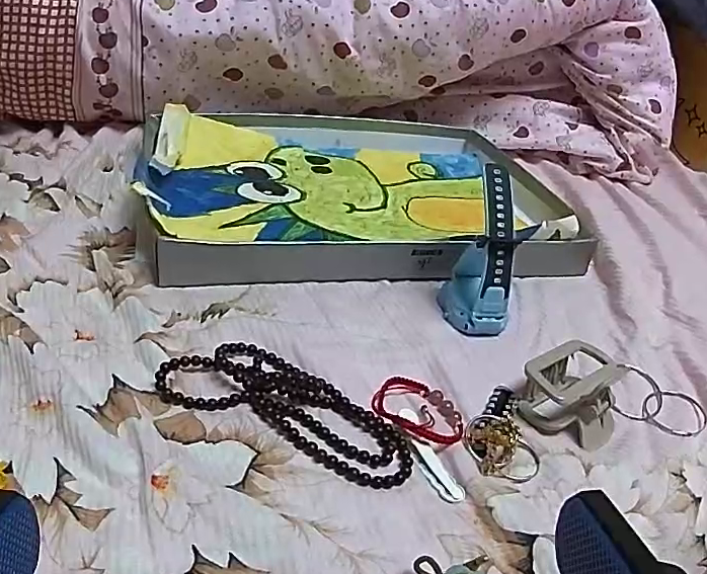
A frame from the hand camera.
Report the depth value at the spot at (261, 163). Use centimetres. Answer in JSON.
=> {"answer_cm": 56.7}
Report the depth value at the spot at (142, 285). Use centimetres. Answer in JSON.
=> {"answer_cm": 37.9}
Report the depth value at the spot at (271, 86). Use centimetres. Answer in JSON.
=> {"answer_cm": 58.8}
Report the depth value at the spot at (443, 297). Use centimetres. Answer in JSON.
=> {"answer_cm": 41.7}
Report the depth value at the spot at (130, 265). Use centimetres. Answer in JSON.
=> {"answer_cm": 39.5}
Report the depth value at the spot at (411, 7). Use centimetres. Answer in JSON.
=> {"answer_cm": 56.8}
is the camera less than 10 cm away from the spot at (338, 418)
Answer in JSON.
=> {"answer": false}
